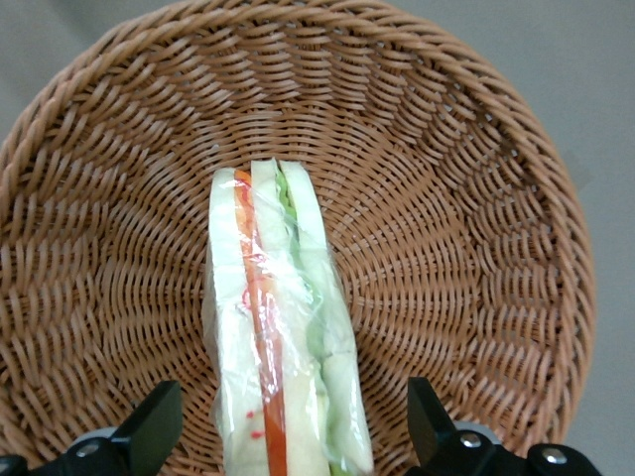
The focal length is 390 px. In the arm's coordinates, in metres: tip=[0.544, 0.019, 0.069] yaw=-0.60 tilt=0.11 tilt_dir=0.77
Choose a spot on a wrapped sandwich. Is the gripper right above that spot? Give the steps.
Wrapped sandwich: at (283, 338)
Going straight down, the gripper lands at: (292, 366)
Offset right in the picture ≈ -0.002 m
Offset up in the picture ≈ 0.022 m
Picture right, in the arm's axes = (cos(yaw), sin(yaw)) = (cos(-0.60), sin(-0.60)) = (0.825, -0.565)
Picture up, in the arm's axes = (-sin(yaw), cos(yaw)) = (0.565, 0.825)
Move = offset right × picture right + offset up × picture up = -0.002 × (0.825, -0.565) + 0.022 × (0.565, 0.825) = (0.011, 0.019) m
Goal = tip + move = (0.544, 0.019) + (0.011, 0.019) = (0.555, 0.038) m
Length of the move = √(0.011² + 0.019²) = 0.022 m
Lined up (within 0.02 m)? 0.022 ≥ 0.02, so no
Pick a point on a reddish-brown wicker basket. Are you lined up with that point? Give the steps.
Reddish-brown wicker basket: at (466, 228)
Going straight down, the gripper lands at: (292, 366)
Offset right in the picture ≈ 0.098 m
Offset up in the picture ≈ 0.057 m
Picture right, in the arm's axes = (cos(yaw), sin(yaw)) = (cos(-0.60), sin(-0.60)) = (0.825, -0.565)
Picture up, in the arm's axes = (-sin(yaw), cos(yaw)) = (0.565, 0.825)
Move = offset right × picture right + offset up × picture up = 0.098 × (0.825, -0.565) + 0.057 × (0.565, 0.825) = (0.113, -0.008) m
Goal = tip + move = (0.544, 0.019) + (0.113, -0.008) = (0.657, 0.011) m
Length of the move = √(0.113² + (-0.008)²) = 0.113 m
Lined up (within 0.02 m)? 0.113 ≥ 0.02, so no
